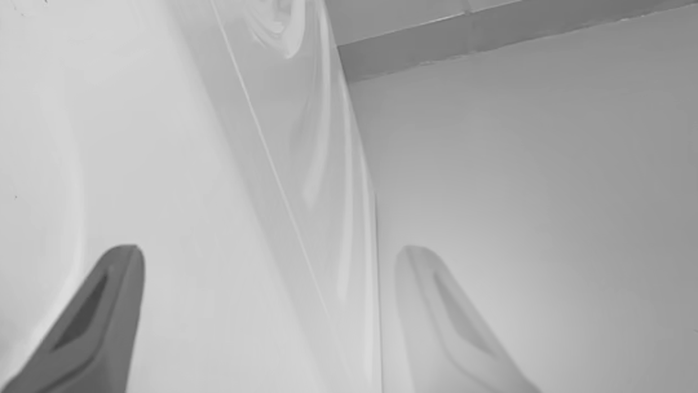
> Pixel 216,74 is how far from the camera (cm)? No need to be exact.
Its depth is about 28 centimeters.
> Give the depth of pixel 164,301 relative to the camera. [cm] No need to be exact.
Roughly 34 centimeters.
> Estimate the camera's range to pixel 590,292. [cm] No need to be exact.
It's about 65 centimeters away.
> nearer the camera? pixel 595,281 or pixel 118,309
Pixel 118,309 is closer to the camera.
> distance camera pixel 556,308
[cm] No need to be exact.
It's 64 centimeters away.
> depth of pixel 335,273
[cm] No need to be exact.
Estimated at 48 centimeters.
